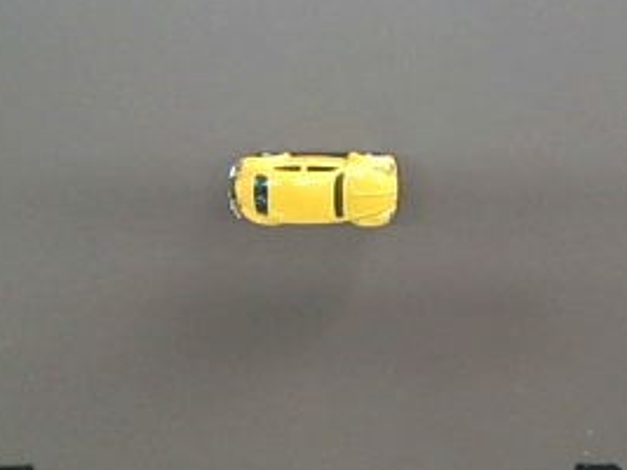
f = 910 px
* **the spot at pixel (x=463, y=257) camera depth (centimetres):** 62.1
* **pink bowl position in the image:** Not in the image.
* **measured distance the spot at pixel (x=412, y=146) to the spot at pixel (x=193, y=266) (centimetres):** 17.0
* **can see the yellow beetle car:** 1.
